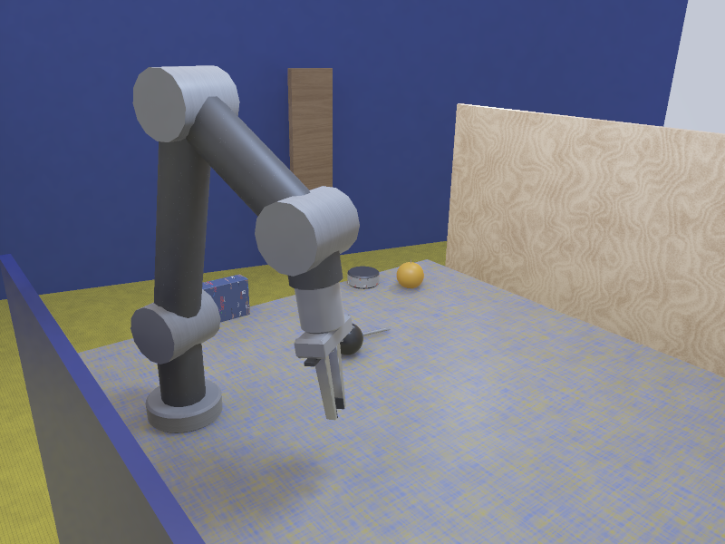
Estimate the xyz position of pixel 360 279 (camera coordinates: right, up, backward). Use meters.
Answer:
(-0.006, -0.020, -1.537)

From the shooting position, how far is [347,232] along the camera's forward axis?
765 millimetres

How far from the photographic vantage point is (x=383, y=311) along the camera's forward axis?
1.42 meters

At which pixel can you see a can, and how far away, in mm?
(362, 277), 1536 mm

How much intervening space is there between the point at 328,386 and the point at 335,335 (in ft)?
0.24

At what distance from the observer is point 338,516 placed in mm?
801

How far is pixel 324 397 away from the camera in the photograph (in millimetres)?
817

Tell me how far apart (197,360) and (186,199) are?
281mm

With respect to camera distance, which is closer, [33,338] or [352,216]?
[352,216]

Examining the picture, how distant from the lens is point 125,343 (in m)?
1.25

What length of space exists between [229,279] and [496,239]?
2.484ft

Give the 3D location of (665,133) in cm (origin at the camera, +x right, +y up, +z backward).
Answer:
(63.6, 29.0, -124.5)

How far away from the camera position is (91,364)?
116.6cm

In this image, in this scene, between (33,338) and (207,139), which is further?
(33,338)

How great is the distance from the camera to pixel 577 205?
1.44 meters

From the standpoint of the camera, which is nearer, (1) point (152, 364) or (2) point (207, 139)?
(2) point (207, 139)

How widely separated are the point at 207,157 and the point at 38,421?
2.251 feet

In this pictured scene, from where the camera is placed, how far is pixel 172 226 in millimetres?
846
